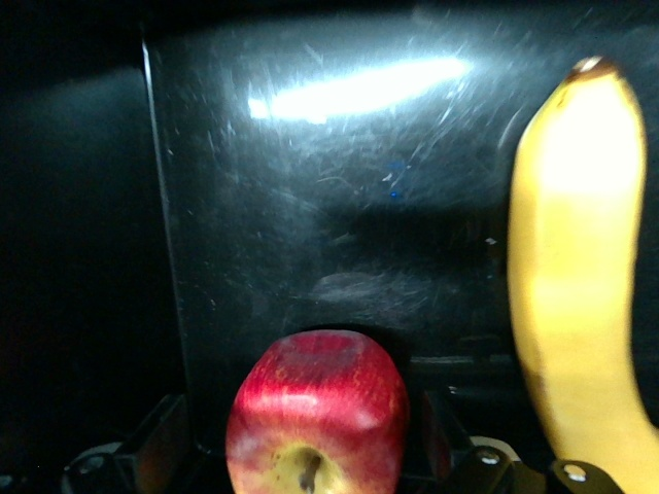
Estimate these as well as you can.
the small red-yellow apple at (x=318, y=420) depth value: 12.5 cm
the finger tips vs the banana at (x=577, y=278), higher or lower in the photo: lower
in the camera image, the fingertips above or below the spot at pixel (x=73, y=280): below
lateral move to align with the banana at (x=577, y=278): right 9.0 cm
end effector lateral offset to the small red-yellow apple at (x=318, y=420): right 0.6 cm
